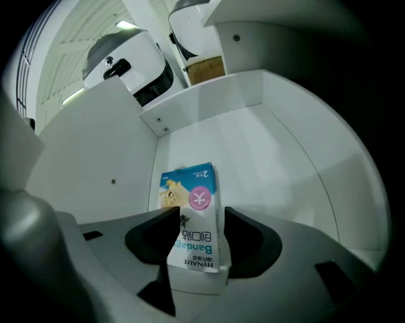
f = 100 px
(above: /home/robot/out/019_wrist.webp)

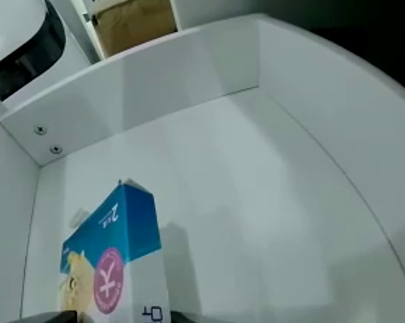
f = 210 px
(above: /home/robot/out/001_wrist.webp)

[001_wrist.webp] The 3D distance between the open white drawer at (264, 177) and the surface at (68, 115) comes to 19.6 cm.
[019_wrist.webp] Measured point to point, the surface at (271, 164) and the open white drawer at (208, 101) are 17.2 cm apart.
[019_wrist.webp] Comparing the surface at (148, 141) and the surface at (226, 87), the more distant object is the surface at (148, 141).
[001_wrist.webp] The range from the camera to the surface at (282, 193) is 16.8 cm.
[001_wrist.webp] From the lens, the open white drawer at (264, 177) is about 17.9 cm away.
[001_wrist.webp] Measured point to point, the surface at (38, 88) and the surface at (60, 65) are 9.6 cm apart.
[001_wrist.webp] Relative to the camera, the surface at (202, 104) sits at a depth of 24.7 cm.
